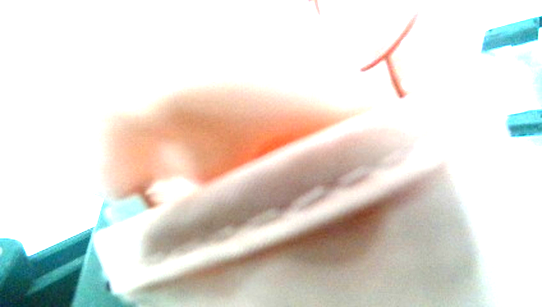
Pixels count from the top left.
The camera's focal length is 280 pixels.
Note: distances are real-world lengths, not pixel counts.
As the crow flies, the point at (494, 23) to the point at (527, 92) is 7 cm.
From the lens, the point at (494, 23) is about 24 cm away.
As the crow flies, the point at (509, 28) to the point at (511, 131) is 9 cm.
